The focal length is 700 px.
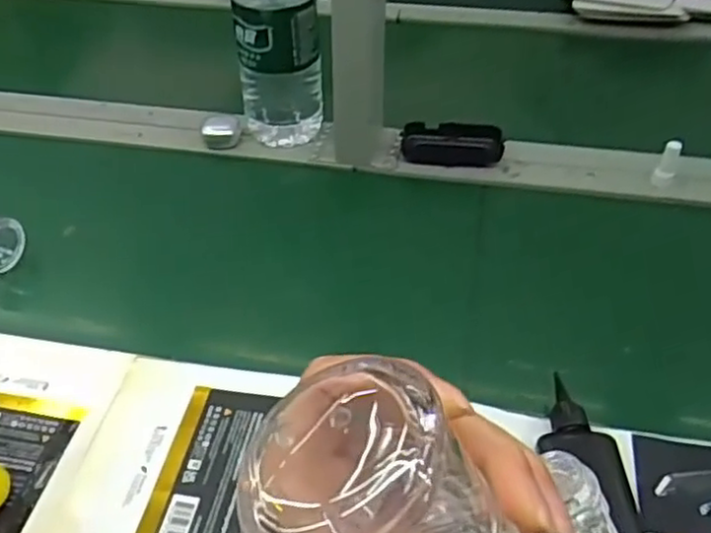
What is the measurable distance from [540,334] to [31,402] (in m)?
0.423

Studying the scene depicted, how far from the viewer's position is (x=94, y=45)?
183.6 centimetres

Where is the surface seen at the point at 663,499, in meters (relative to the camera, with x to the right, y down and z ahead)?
(0.214, 0.162, 0.489)

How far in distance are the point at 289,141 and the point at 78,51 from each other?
1300 mm

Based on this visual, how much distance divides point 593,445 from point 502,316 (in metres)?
0.154

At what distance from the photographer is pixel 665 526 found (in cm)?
47.3

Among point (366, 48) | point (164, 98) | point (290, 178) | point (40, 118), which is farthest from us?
point (164, 98)

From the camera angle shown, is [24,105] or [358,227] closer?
[358,227]

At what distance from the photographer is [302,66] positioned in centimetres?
75.3

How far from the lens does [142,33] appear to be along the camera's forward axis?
1.712m

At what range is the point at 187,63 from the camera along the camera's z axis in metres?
1.751

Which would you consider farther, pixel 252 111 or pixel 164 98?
pixel 164 98

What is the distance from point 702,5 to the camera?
106.1 cm

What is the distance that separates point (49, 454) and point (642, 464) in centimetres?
43.2

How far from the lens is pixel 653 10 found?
41.61 inches

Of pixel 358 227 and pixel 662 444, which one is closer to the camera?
pixel 662 444

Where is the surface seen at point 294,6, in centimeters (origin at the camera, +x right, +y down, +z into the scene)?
(-6.2, -26.3, 72.4)

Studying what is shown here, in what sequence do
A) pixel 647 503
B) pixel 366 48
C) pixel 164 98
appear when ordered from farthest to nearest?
pixel 164 98
pixel 366 48
pixel 647 503

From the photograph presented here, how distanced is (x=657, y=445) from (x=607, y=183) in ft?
1.176

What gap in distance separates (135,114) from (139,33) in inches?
38.31

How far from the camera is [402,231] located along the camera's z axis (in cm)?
72.5

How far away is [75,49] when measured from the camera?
1.867m

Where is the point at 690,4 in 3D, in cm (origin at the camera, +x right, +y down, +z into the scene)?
(48.5, -37.9, 105.3)
